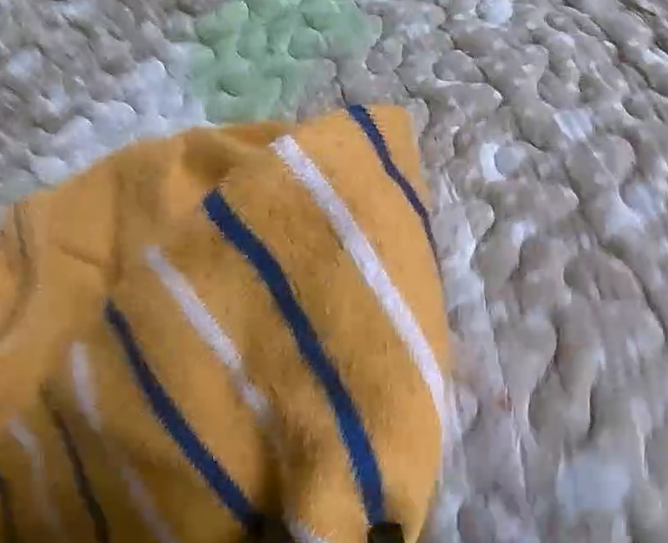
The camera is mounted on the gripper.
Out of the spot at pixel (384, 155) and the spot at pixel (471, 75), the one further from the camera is the spot at pixel (471, 75).
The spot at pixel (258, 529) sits one hundred one millimetres from the camera.
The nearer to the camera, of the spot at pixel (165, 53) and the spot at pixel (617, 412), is the spot at pixel (617, 412).
